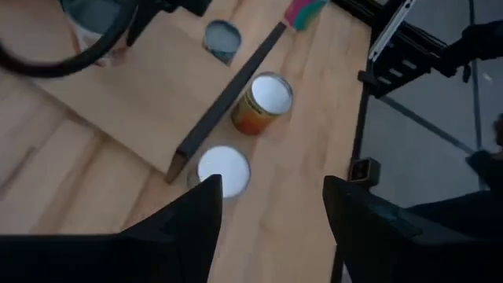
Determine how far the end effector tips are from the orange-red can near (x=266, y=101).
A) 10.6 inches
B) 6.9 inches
A
